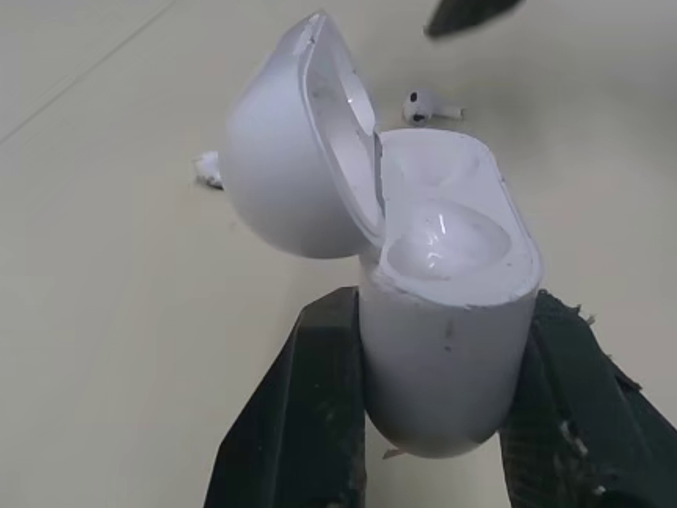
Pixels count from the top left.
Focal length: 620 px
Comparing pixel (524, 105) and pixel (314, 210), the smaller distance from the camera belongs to pixel (314, 210).
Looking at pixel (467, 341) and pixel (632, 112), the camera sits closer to pixel (467, 341).
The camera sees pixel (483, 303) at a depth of 63 millimetres.
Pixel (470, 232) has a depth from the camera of 69 millimetres.
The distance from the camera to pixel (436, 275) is 66 millimetres.
